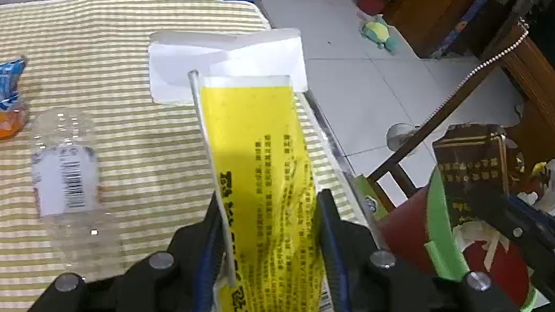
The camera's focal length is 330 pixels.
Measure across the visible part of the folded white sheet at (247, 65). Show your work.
Actual size ≈ 6.9 cm
Opposite edges: (149, 68), (304, 64)
Apparent size = √((304 − 149)² + (68 − 64)²) = 155 px
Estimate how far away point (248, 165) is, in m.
0.09
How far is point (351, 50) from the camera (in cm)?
193.7
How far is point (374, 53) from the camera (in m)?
2.02
